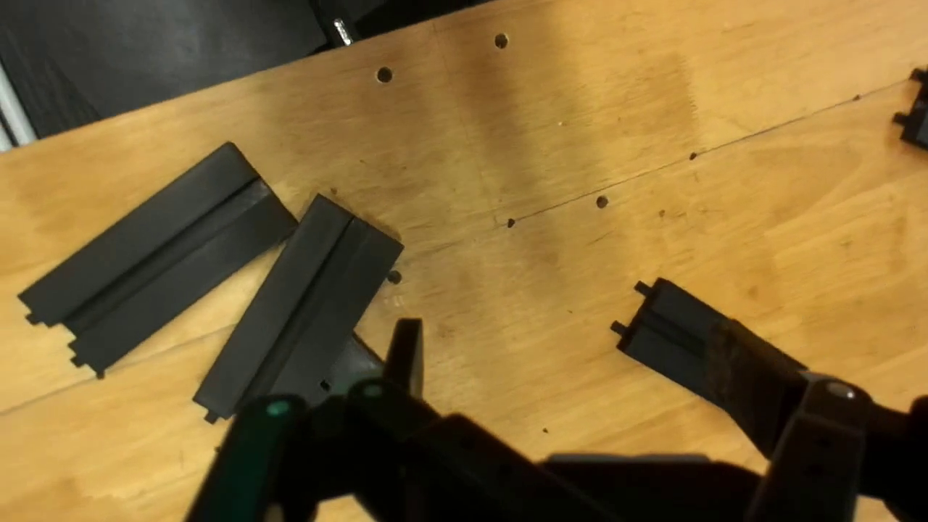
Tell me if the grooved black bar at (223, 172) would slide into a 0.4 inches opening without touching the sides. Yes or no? no
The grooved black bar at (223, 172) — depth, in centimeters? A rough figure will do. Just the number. 32
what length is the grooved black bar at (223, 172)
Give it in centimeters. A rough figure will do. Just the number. 15
